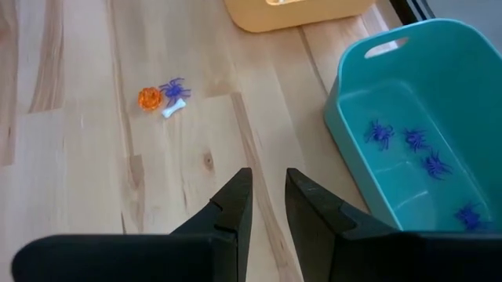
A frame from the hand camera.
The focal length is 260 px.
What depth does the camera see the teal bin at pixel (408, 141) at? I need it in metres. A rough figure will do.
0.26 m
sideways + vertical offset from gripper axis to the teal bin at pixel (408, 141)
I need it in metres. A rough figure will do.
0.16 m to the right, 0.04 m down
